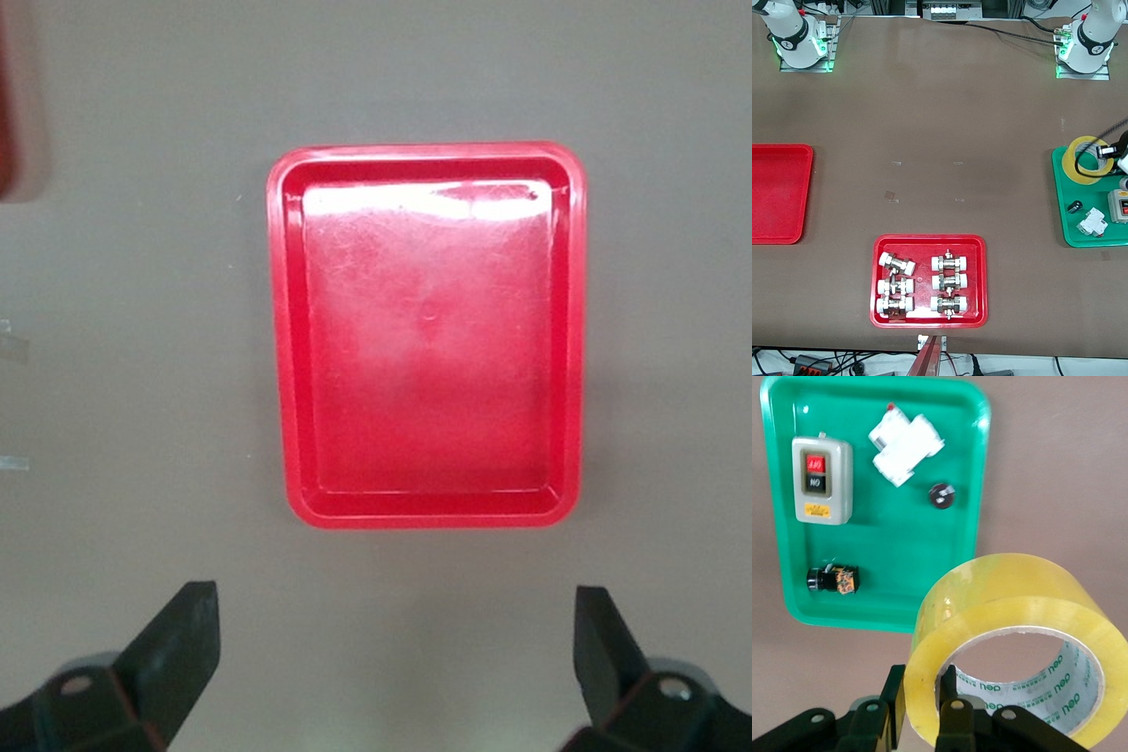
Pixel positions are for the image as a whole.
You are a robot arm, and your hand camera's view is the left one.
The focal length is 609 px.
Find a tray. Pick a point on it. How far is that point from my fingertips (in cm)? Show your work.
Where the fingertips would meet: pixel (403, 599), depth ≈ 16.4 cm
Tray: pixel (427, 351), depth ≈ 55.1 cm
Forward = object depth - fingertip depth = 55.1 - 16.4 = 38.7 cm
Right of the fingertips ≈ -0.4 cm
Down from the fingertips ≈ -8.4 cm
Total distance = √(forward² + right² + down²) = √(38.7² + (-0.4)² + (-8.4)²) = 39.6 cm
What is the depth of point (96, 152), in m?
0.527
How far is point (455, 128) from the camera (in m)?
0.518
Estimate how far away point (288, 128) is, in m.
0.521
